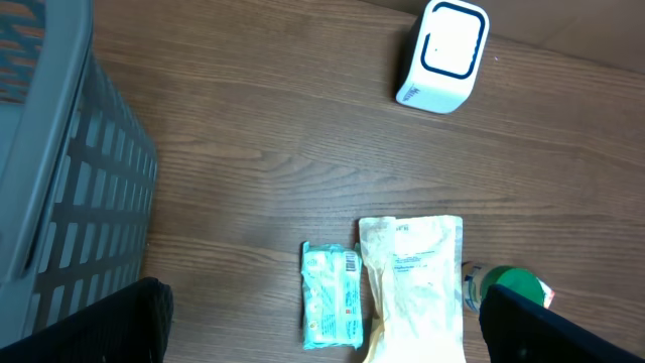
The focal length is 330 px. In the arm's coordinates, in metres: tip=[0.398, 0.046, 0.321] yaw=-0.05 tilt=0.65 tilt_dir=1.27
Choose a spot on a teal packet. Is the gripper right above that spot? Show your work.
Teal packet: pixel (333, 262)
Spot straight below the gripper: (274, 251)
Offset right in the picture ≈ 0.071 m
Offset up in the picture ≈ -0.012 m
Picture right, in the arm's axes = (cos(yaw), sin(yaw)) = (cos(-0.05), sin(-0.05)) = (0.999, -0.050)
Picture up, in the arm's axes = (-sin(yaw), cos(yaw)) = (0.050, 0.999)
Move = offset right · picture right + offset up · picture up = 0.071 · (0.999, -0.050) + (-0.012) · (0.050, 0.999) = (0.070, -0.016) m
Target = tip + move = (0.398, 0.046) + (0.070, -0.016) = (0.468, 0.030) m
Distance to move = √(0.070² + (-0.016)²) = 0.072 m
Lined up (within 0.02 m)? 0.072 ≥ 0.02, so no
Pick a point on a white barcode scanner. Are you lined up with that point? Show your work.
White barcode scanner: pixel (448, 33)
Spot straight below the gripper: (274, 251)
Offset right in the picture ≈ 0.207 m
Offset up in the picture ≈ 0.274 m
Picture right, in the arm's axes = (cos(yaw), sin(yaw)) = (cos(-0.05), sin(-0.05)) = (0.999, -0.050)
Picture up, in the arm's axes = (-sin(yaw), cos(yaw)) = (0.050, 0.999)
Move = offset right · picture right + offset up · picture up = 0.207 · (0.999, -0.050) + 0.274 · (0.050, 0.999) = (0.220, 0.263) m
Target = tip + move = (0.398, 0.046) + (0.220, 0.263) = (0.618, 0.309) m
Distance to move = √(0.220² + 0.263²) = 0.343 m
Lined up (within 0.02 m)? 0.343 ≥ 0.02, so no
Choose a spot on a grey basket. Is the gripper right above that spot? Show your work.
Grey basket: pixel (79, 155)
Spot straight below the gripper: (274, 251)
Offset right in the picture ≈ -0.121 m
Offset up in the picture ≈ 0.062 m
Picture right, in the arm's axes = (cos(yaw), sin(yaw)) = (cos(-0.05), sin(-0.05)) = (0.999, -0.050)
Picture up, in the arm's axes = (-sin(yaw), cos(yaw)) = (0.050, 0.999)
Move = offset right · picture right + offset up · picture up = -0.121 · (0.999, -0.050) + 0.062 · (0.050, 0.999) = (-0.118, 0.068) m
Target = tip + move = (0.398, 0.046) + (-0.118, 0.068) = (0.280, 0.114) m
Distance to move = √((-0.118)² + 0.068²) = 0.136 m
Lined up (within 0.02 m)? 0.136 ≥ 0.02, so no
